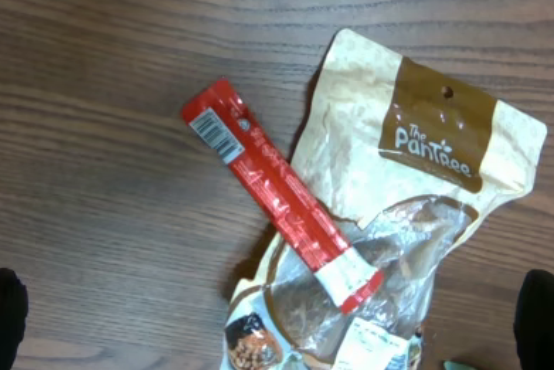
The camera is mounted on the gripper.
The left/right gap between the gripper fingers and the packet at (418, 152) measures 8.8 cm right.
Looking down the gripper's axis, the fingertips are behind the packet at (418, 152) by 15.9 cm.
The red stick pack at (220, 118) sits 17.6 cm from the gripper's fingertips.
